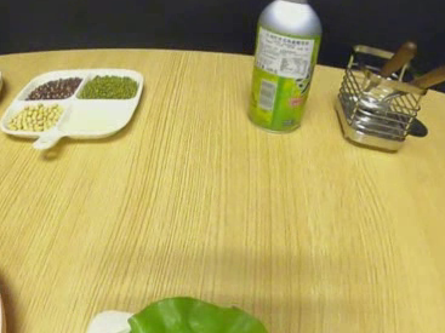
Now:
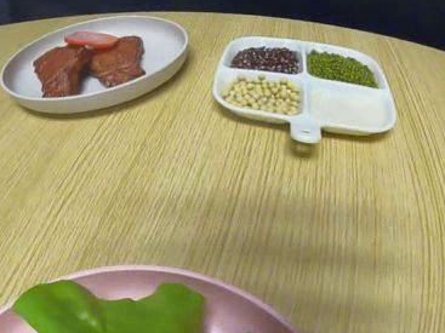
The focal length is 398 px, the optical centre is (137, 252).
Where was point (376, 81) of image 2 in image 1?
[134, 93]
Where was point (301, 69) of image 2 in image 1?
[74, 94]
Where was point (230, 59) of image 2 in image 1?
[27, 94]
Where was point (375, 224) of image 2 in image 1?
[84, 201]
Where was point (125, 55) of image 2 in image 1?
out of view
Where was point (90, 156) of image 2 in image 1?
out of view
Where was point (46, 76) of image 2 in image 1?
out of view
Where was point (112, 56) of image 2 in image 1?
out of view
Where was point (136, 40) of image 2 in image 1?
out of view
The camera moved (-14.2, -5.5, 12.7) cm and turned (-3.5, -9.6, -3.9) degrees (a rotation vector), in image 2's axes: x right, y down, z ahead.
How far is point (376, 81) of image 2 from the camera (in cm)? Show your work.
Match in image 1: (134, 93)
Lens distortion: too large to triangulate
Estimated depth ≈ 29.6 cm
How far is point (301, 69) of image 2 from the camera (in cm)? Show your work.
Match in image 1: (74, 94)
Lens distortion: too large to triangulate
Estimated depth ≈ 31.9 cm
